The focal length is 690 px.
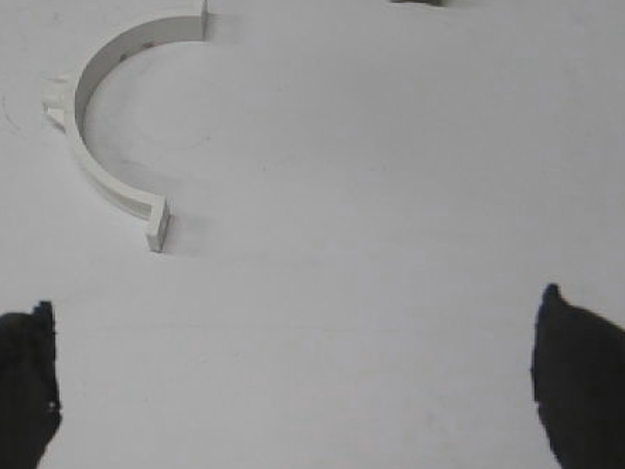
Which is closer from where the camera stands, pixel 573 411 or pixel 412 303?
pixel 573 411

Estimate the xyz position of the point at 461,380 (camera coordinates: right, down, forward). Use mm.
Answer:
(69, 67, 328)

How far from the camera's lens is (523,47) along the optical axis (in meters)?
0.410

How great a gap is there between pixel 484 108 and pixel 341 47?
0.088m

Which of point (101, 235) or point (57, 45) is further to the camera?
point (57, 45)

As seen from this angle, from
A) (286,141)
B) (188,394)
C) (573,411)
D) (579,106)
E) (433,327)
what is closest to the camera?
(573,411)

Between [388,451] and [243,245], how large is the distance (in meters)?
0.116

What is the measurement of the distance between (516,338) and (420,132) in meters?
0.120

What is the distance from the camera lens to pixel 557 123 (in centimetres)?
38.9

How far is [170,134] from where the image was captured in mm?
366

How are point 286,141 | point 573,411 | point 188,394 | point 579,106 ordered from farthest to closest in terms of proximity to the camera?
point 579,106 > point 286,141 > point 188,394 > point 573,411

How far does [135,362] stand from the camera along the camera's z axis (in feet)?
1.038

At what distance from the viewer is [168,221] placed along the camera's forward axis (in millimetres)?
345

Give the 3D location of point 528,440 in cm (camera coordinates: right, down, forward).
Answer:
(9.6, 9.1, 31.9)

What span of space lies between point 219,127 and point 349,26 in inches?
4.08

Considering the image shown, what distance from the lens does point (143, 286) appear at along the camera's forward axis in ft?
1.085

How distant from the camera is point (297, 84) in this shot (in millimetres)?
386

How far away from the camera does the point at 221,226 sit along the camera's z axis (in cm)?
34.7

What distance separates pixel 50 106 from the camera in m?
0.351

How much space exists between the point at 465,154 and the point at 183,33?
0.564ft

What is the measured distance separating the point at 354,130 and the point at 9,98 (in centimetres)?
18.6

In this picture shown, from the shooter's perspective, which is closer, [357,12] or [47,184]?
[47,184]

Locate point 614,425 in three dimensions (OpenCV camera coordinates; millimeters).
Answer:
(36, 23, 87)
